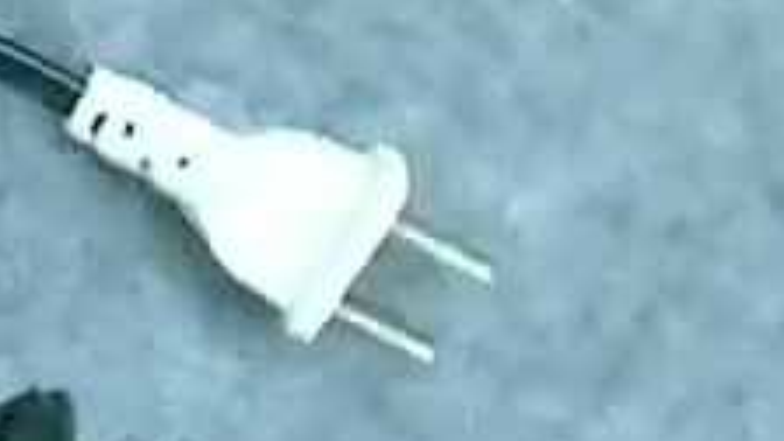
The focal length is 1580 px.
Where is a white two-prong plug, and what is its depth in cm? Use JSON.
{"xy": [288, 208], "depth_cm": 18.8}
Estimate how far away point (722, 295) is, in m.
0.20
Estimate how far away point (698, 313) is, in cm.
20.1
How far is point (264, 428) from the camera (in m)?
0.20
